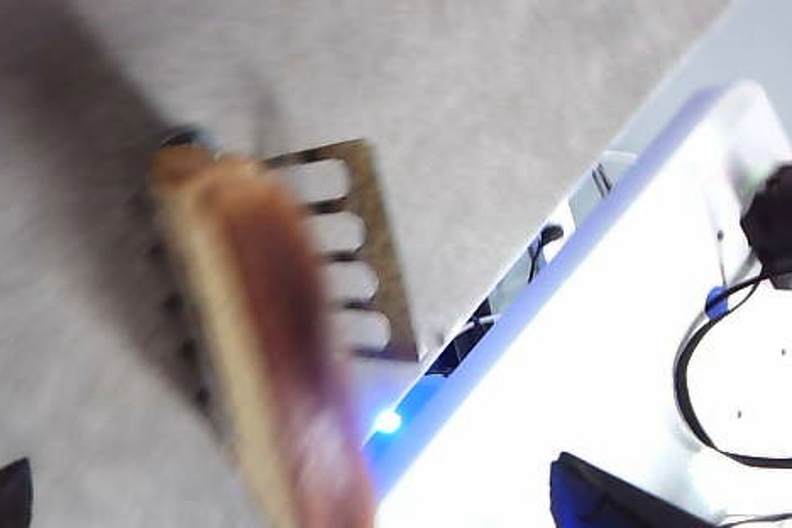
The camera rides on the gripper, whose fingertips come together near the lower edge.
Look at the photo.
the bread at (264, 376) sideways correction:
Left: 0.8cm.
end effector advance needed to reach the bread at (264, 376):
6.3cm.
